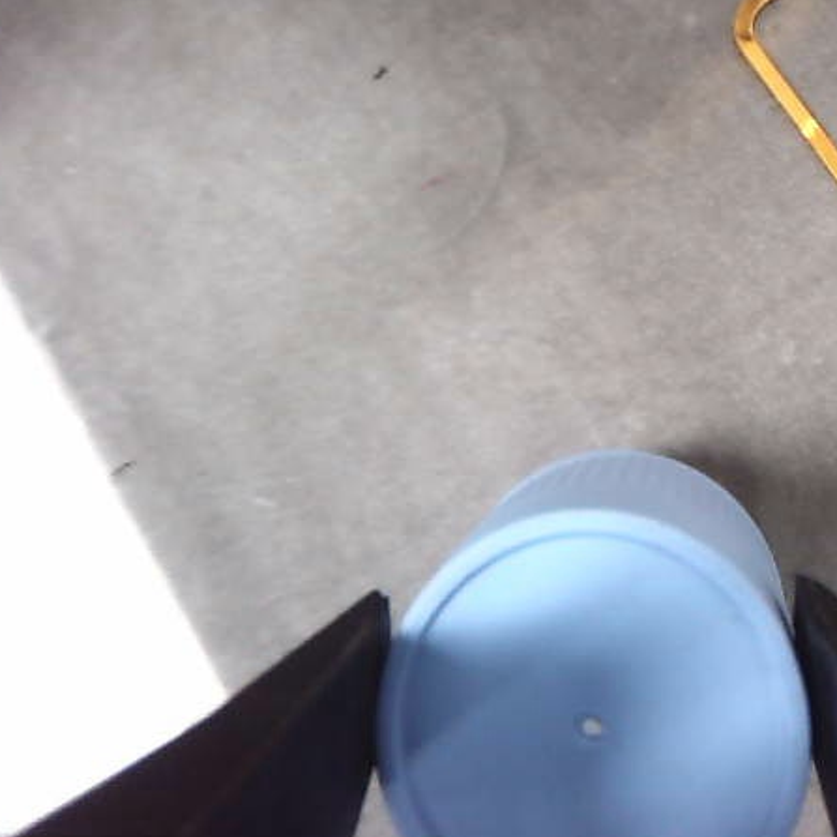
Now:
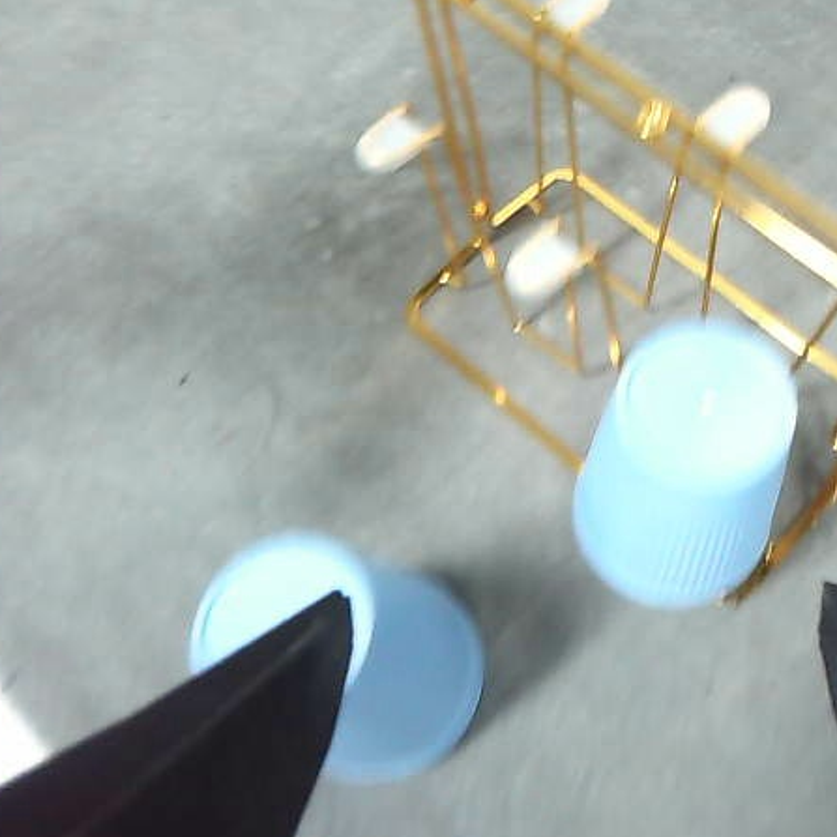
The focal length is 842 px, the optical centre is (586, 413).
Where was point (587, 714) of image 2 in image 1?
out of view
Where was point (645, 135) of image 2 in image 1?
out of view
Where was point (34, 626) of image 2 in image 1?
[157, 399]
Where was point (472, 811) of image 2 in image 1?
hidden
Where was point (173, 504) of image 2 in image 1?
[351, 267]
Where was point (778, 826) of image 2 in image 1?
out of view
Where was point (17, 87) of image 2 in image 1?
out of view
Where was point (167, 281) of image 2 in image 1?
out of view
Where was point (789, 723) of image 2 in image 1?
out of view
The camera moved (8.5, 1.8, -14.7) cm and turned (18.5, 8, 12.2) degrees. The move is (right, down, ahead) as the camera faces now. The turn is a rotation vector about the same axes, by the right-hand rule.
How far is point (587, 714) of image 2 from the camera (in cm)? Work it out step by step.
In image 1: out of view, so can't triangulate
Depth by eye ≈ 36.5 cm
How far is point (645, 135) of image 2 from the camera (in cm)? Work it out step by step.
In image 1: out of view, so can't triangulate
Depth by eye ≈ 27.1 cm
